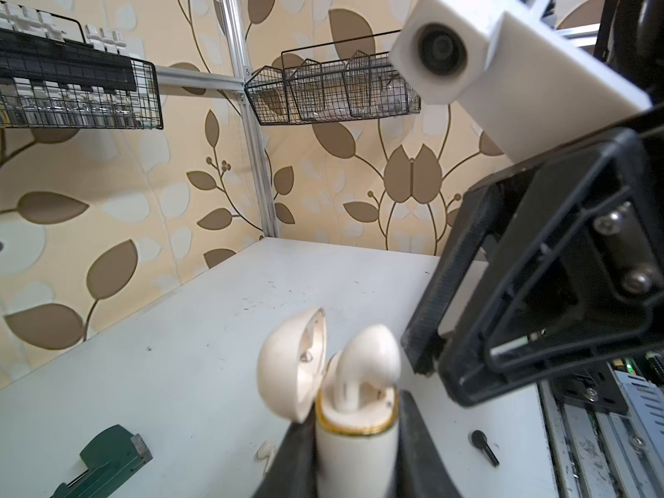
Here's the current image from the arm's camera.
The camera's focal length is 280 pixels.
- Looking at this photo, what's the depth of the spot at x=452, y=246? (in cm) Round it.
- The spot at x=452, y=246 sits about 12 cm away.
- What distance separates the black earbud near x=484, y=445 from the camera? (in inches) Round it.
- Roughly 10 in.
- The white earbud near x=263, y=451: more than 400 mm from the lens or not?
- No
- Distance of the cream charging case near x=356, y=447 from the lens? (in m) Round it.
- 0.06 m, roughly.
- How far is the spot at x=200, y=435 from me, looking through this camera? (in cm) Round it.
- Roughly 33 cm from the viewpoint.
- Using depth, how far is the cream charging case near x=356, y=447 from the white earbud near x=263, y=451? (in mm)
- It's about 297 mm.
